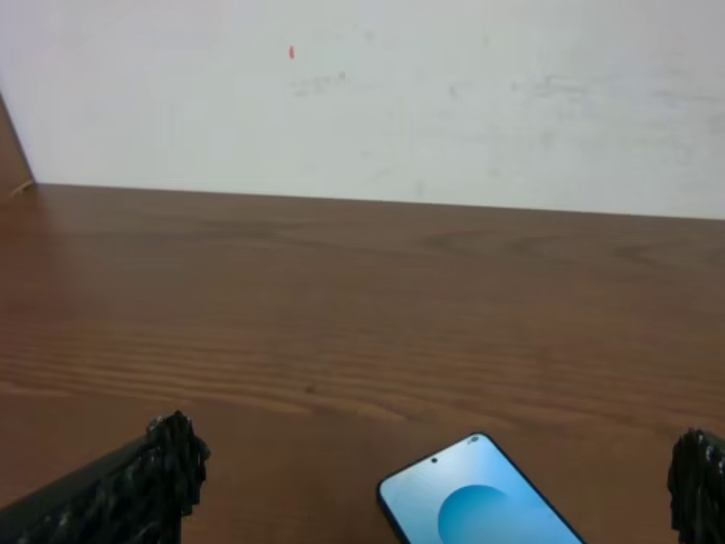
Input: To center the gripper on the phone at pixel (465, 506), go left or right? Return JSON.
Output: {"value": "right"}
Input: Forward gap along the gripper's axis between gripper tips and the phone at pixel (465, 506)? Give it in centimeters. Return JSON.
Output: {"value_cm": 11.2}
